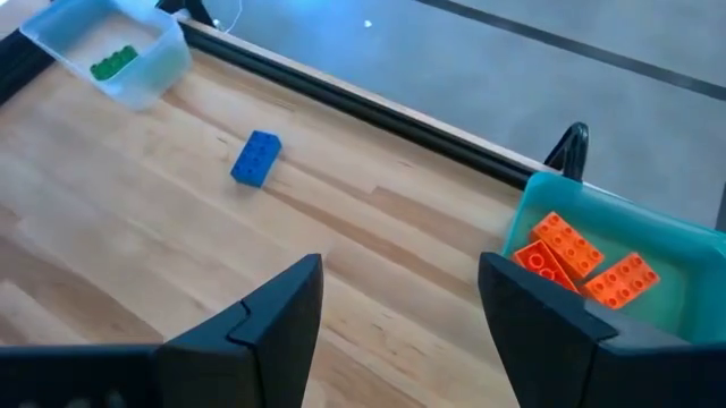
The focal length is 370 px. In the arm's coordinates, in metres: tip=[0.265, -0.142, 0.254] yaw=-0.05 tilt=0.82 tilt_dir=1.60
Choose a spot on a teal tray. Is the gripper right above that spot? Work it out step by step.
Teal tray: pixel (681, 244)
Going straight down, the gripper lands at: (408, 350)
Offset right in the image ≈ 0.258 m
Offset up in the image ≈ 0.086 m
Image right, in the arm's axes = (cos(yaw), sin(yaw)) = (cos(-0.05), sin(-0.05)) = (0.999, -0.050)
Image up, in the arm's axes = (-sin(yaw), cos(yaw)) = (0.050, 0.999)
Move = offset right · image right + offset up · image up = 0.258 · (0.999, -0.050) + 0.086 · (0.050, 0.999) = (0.262, 0.073) m
Goal = tip + move = (0.265, -0.142) + (0.262, 0.073) = (0.527, -0.069) m
Distance to move = √(0.262² + 0.073²) = 0.272 m
Lined up (within 0.02 m)? 0.272 ≥ 0.02, so no
